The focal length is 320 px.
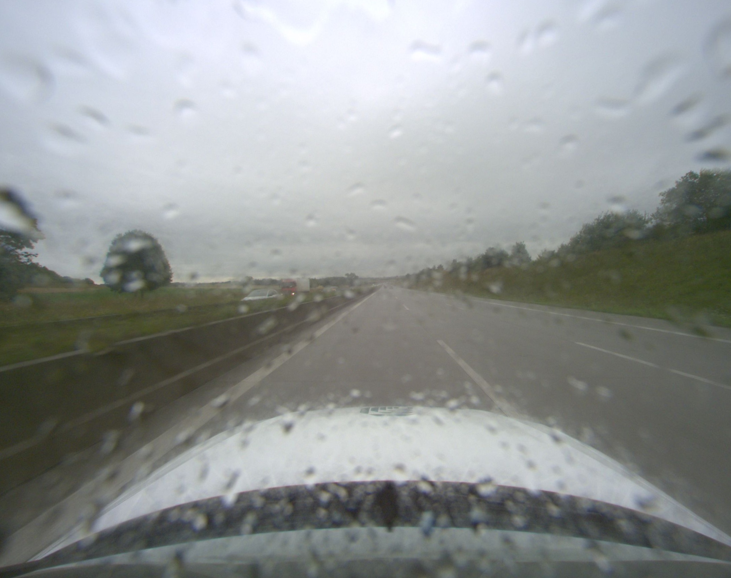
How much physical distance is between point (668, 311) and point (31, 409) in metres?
19.4

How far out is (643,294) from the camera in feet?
63.7

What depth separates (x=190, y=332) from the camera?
5272 mm

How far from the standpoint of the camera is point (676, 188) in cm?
2636

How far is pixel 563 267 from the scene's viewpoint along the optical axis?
37566 mm

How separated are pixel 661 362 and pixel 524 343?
2773 mm

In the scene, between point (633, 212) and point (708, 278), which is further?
point (633, 212)

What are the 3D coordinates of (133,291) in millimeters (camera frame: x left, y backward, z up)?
(34017, -49574, -359)

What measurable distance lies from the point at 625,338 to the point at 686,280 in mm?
15779

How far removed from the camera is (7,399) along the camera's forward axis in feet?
8.94

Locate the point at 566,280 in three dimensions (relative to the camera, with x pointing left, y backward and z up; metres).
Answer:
(-20.40, -31.77, 0.81)

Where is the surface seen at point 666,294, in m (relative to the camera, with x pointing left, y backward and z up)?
(-17.60, -18.03, -0.33)

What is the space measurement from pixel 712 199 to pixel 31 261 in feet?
235

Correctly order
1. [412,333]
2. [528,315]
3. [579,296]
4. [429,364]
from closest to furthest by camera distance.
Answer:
[429,364] → [412,333] → [528,315] → [579,296]

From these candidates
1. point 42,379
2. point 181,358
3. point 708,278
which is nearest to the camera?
point 42,379

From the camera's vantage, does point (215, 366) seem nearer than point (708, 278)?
Yes

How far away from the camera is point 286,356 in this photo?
7327 mm

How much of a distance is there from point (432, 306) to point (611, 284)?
1461 cm

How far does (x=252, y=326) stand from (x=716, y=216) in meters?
32.8

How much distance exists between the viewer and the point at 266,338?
8195mm

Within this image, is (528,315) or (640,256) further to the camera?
(640,256)

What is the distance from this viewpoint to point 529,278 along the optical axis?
41.4m

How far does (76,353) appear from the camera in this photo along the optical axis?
354 centimetres
